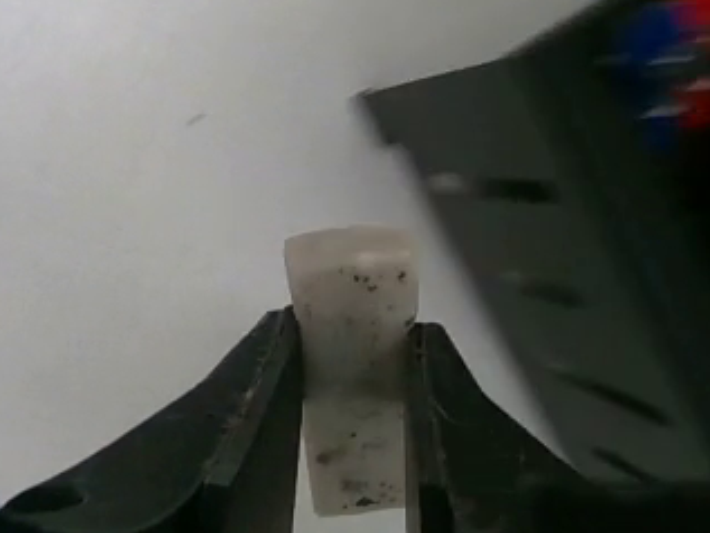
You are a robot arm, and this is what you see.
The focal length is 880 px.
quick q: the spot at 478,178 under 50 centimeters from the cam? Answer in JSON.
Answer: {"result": true}
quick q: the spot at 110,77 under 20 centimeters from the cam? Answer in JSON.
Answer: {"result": false}
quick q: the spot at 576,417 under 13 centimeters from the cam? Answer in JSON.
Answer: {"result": false}
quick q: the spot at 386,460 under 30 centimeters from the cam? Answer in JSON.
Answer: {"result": true}
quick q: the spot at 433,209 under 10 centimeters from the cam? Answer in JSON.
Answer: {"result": false}
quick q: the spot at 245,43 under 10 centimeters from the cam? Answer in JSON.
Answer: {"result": false}
